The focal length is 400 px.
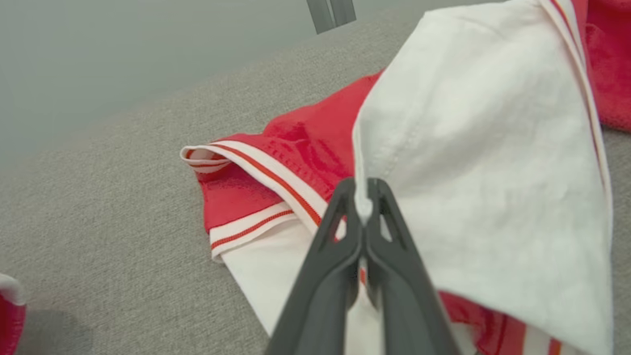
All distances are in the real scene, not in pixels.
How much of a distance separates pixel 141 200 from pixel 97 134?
5.52 inches

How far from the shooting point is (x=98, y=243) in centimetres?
24.6

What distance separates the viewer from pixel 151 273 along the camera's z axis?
0.706 ft

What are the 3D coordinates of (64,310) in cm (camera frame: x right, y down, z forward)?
(-13.2, 7.0, 21.7)

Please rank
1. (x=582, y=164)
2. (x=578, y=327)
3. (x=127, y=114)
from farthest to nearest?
(x=127, y=114)
(x=582, y=164)
(x=578, y=327)

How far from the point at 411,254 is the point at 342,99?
0.511 feet

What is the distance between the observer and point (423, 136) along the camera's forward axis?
4.47 inches

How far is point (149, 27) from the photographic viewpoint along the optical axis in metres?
0.61

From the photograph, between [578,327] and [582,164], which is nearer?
[578,327]

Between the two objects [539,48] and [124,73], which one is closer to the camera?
[539,48]

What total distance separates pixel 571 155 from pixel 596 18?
4.31 inches

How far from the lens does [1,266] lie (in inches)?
10.32

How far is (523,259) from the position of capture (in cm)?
11.0

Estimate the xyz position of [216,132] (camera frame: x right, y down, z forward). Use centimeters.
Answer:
(-7.1, -3.3, 29.3)

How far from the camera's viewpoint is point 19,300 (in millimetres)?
173

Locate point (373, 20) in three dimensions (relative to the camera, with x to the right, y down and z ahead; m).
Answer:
(0.055, -0.148, 0.367)

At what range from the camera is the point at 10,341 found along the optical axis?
0.566 feet

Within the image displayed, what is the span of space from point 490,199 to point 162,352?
0.15 metres

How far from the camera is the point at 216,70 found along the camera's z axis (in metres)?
0.68

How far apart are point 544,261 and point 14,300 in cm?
20.4

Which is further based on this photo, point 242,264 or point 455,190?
point 242,264

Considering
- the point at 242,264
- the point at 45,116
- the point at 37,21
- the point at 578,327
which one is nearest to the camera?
the point at 578,327

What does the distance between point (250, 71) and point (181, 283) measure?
0.22 metres
